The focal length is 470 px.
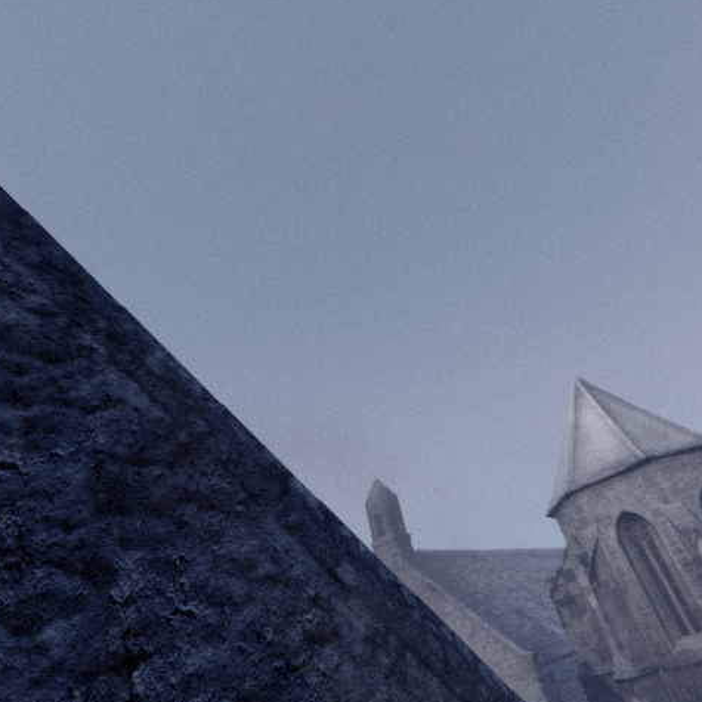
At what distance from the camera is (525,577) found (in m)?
29.7

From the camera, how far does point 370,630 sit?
1948mm

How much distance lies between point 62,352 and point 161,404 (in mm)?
402

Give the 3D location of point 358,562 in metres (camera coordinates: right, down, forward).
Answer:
(0.04, 0.94, 2.13)

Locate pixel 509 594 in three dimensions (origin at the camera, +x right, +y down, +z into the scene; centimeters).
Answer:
(861, 1321, 2593)

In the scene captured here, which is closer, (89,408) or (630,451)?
(89,408)

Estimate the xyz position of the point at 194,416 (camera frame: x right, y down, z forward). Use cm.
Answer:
(-65, 27, 199)

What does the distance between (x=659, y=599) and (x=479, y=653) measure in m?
9.31

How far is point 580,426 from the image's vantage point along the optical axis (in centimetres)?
1851

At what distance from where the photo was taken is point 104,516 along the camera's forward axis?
1.58m

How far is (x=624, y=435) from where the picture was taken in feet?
54.8

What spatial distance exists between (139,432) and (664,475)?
1746 centimetres

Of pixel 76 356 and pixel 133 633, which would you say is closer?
pixel 133 633

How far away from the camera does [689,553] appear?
13920 millimetres

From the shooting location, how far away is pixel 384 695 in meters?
1.84

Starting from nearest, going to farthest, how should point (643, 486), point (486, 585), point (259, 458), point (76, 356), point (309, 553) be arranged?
point (76, 356) < point (309, 553) < point (259, 458) < point (643, 486) < point (486, 585)

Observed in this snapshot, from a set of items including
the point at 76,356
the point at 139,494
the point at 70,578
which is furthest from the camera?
the point at 76,356

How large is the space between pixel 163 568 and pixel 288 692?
594mm

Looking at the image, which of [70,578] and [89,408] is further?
[89,408]

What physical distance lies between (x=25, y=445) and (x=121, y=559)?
1.57 feet

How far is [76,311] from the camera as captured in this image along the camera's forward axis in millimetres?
1925

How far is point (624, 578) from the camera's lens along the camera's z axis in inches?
588

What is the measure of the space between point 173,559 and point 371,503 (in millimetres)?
27953
